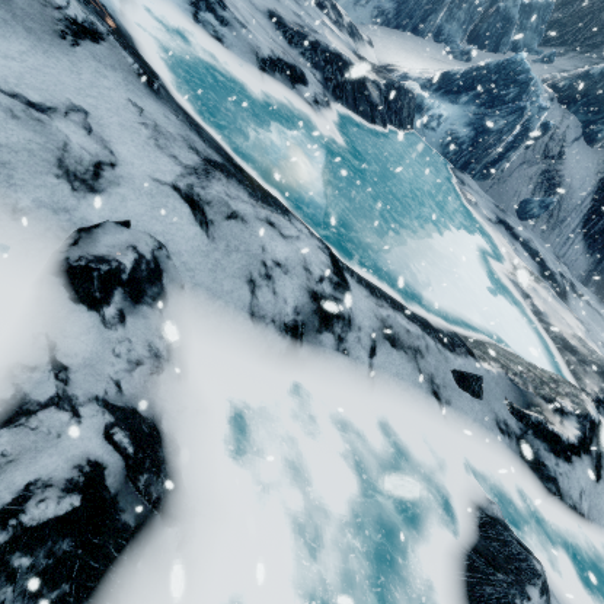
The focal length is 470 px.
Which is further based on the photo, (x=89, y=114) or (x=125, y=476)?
(x=89, y=114)

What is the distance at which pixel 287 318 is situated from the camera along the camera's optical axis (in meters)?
5.45

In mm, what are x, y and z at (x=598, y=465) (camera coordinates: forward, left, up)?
(9518, -5337, -2933)

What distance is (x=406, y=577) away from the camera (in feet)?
16.5

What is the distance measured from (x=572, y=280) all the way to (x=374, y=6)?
75.9 ft

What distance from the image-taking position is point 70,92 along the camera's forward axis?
454 centimetres

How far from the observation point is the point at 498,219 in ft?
74.8

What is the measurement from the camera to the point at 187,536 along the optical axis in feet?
10.9

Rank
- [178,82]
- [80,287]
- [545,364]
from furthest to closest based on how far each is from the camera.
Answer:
1. [545,364]
2. [178,82]
3. [80,287]

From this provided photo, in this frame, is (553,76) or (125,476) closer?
(125,476)

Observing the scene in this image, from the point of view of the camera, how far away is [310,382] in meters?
5.44

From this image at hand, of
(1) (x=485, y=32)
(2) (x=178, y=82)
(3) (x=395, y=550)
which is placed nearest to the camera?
(3) (x=395, y=550)

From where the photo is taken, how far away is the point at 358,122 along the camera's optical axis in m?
16.0

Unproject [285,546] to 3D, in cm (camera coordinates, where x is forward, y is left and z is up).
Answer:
(410, 17, -205)

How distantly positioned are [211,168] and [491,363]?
6.44m

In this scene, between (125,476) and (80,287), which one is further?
(80,287)

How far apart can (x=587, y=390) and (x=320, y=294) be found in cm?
1172

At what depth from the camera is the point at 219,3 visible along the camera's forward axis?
10859 mm

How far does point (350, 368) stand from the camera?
604 centimetres

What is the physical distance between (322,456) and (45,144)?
4.08 m

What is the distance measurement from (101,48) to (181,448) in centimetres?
491

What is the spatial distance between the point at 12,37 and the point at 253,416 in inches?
181

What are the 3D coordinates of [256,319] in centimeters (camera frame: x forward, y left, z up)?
(513, 52, -18)
